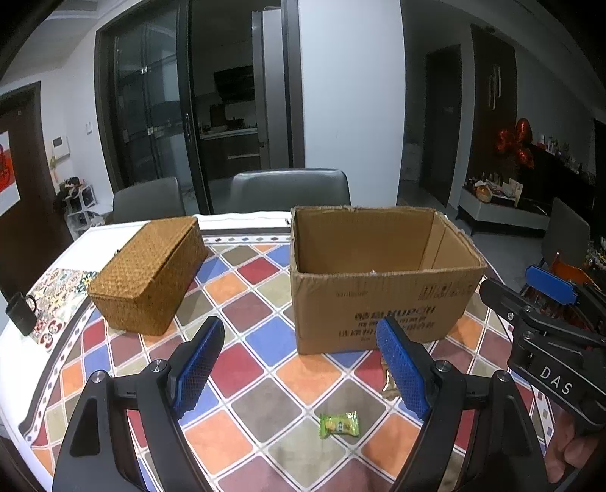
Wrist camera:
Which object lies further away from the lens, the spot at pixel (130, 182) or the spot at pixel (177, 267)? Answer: spot at pixel (130, 182)
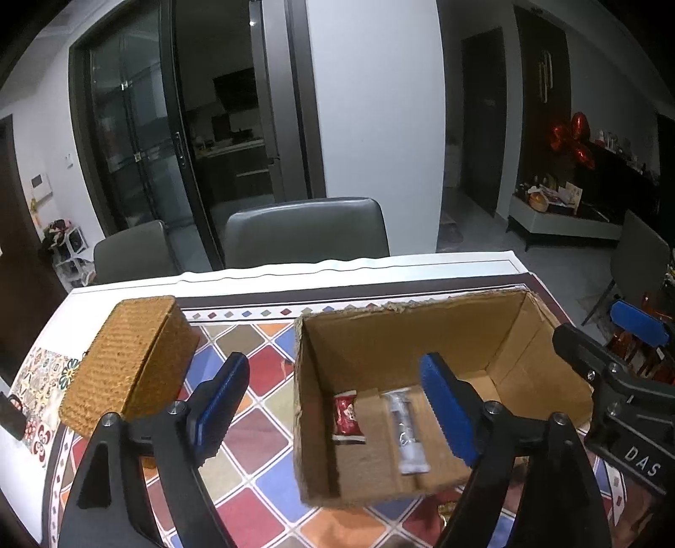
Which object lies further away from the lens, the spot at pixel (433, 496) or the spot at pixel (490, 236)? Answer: spot at pixel (490, 236)
